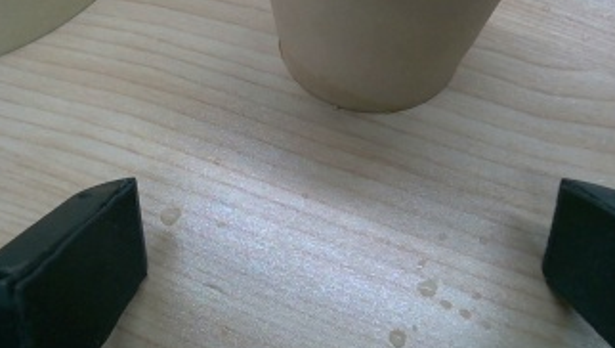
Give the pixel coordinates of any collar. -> The camera can't see the collar from here.
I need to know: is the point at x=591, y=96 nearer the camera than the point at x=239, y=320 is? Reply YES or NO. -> NO.
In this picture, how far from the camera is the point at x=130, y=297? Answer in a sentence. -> The camera is separated from the point at x=130, y=297 by 8.0 cm.
